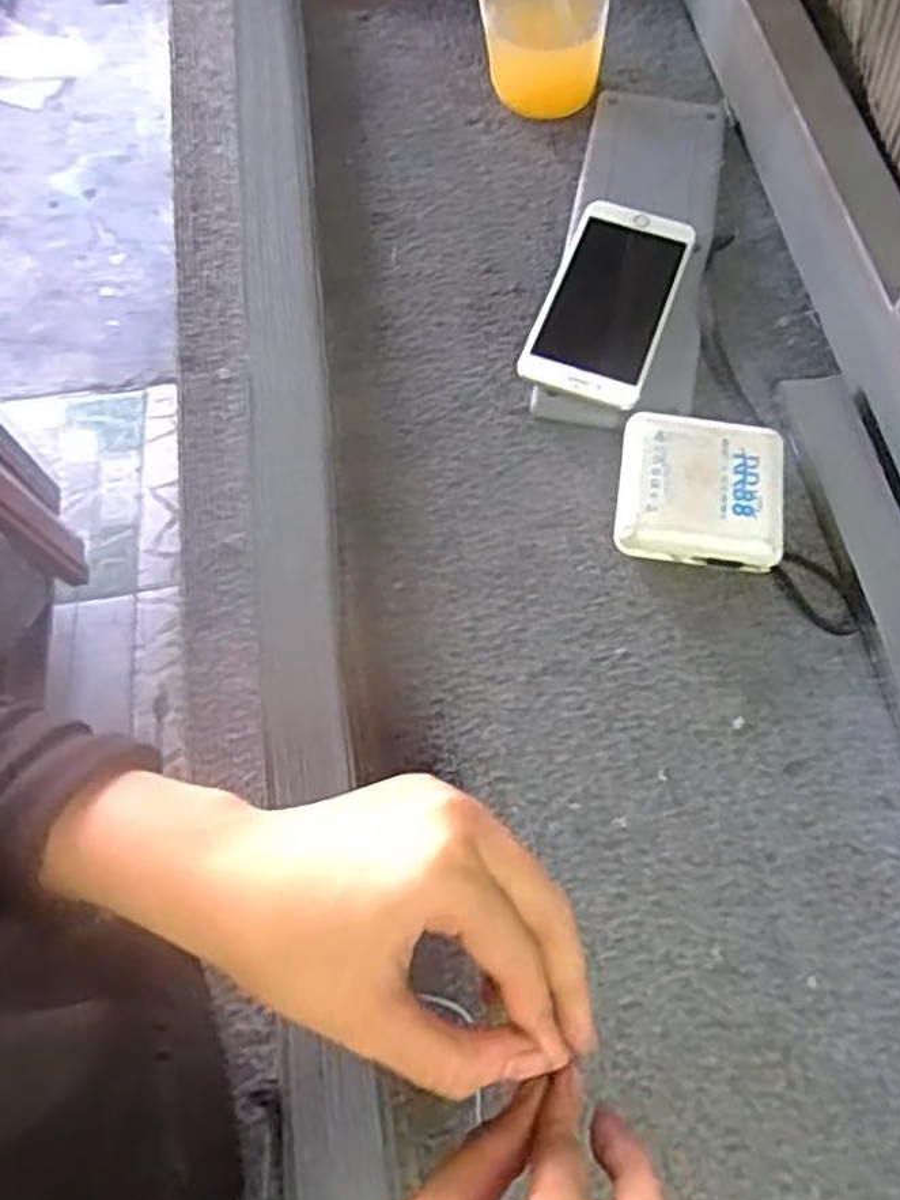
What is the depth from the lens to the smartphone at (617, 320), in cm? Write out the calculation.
Opposite edges: (641, 212), (572, 398)
Actual span across the view ≈ 13.0 cm
Apparent span = √((641 − 572)² + (398 − 212)²) = 198 px
Focal length ≈ 890 px
Distance from the camera = focal length × actual span ÷ apparent span = 890 × 13.0 ÷ 198 = 58.4 cm
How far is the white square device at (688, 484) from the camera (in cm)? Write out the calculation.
Opposite edges: (617, 493), (784, 493)
Actual span across the view ≈ 9.6 cm
Apparent span = 784 − 617 = 167 px
Distance from the camera = focal length × actual span ÷ apparent span = 890 × 9.6 ÷ 167 = 51.2 cm
